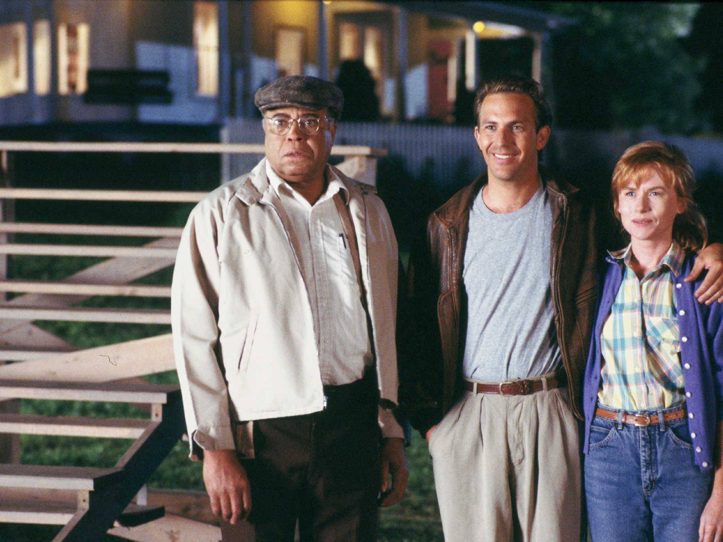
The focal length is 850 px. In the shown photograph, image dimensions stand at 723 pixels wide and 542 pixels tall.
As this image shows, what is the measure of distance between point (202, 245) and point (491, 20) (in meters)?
18.7

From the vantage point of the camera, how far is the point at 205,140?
15.6 meters

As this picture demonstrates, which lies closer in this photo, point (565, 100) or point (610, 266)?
point (610, 266)

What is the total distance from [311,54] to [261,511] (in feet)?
57.3

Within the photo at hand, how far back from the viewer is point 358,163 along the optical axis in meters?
4.92

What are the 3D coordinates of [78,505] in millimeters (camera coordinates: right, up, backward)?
(-1281, -1061, -3854)

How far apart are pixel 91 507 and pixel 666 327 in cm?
258

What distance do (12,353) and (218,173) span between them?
33.5ft

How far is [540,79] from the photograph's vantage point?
20.1m

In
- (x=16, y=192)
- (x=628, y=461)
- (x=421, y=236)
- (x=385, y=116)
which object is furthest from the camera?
(x=385, y=116)

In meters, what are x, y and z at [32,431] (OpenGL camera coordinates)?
(-1.70, -0.83, -4.39)

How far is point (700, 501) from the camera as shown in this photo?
2744mm

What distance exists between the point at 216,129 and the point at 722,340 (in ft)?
45.5

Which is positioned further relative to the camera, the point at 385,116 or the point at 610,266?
the point at 385,116

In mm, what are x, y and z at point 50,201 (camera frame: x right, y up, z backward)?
(-5139, 1145, -14057)

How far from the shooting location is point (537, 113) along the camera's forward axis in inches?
123

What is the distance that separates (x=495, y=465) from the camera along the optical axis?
9.90 ft

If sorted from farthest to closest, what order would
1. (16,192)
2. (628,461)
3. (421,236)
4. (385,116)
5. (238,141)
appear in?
1. (385,116)
2. (238,141)
3. (16,192)
4. (421,236)
5. (628,461)

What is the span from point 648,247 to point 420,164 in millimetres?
12336

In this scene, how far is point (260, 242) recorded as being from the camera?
9.25 ft

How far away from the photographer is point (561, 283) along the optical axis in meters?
2.98

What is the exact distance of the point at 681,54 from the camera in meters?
27.7

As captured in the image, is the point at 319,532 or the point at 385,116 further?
the point at 385,116
